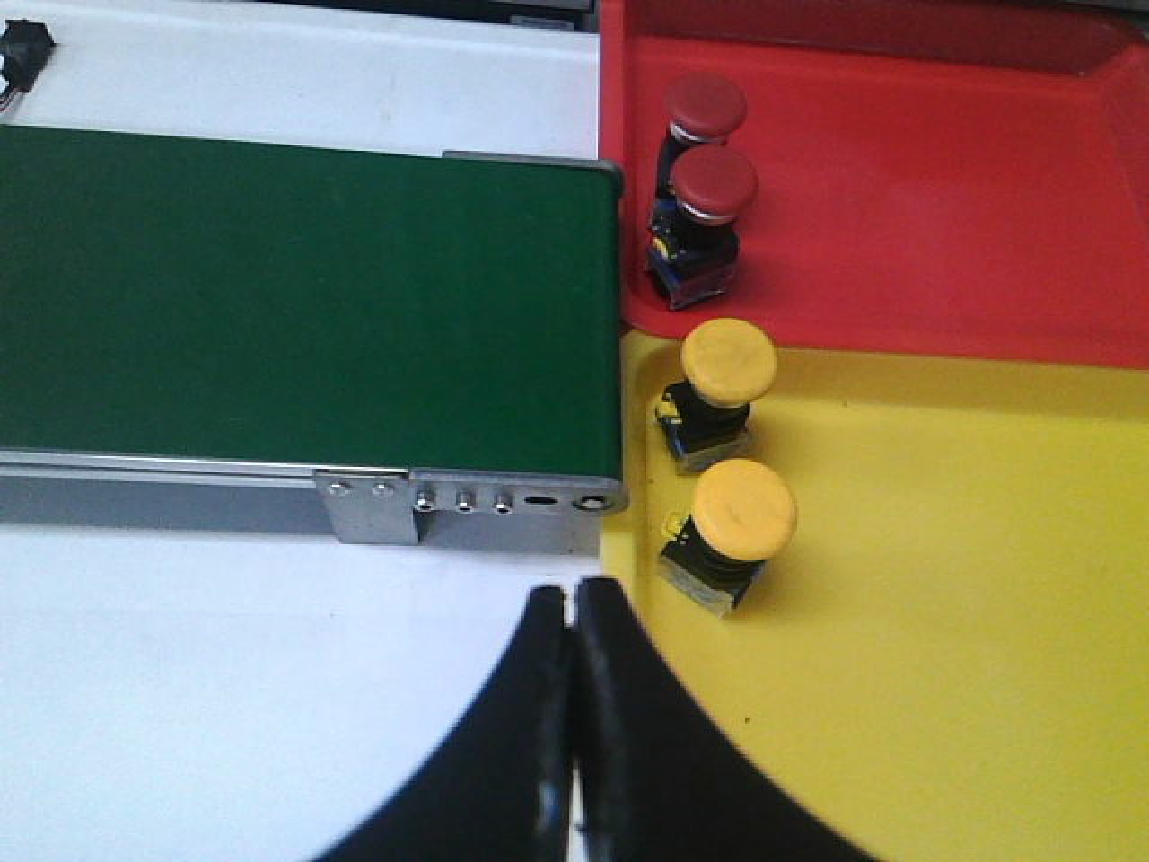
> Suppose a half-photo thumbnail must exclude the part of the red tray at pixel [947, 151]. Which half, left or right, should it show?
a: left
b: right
a
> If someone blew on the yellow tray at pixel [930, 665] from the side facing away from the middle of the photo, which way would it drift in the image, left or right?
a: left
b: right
a
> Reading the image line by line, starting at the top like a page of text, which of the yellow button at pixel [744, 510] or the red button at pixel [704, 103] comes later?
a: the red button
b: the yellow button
b
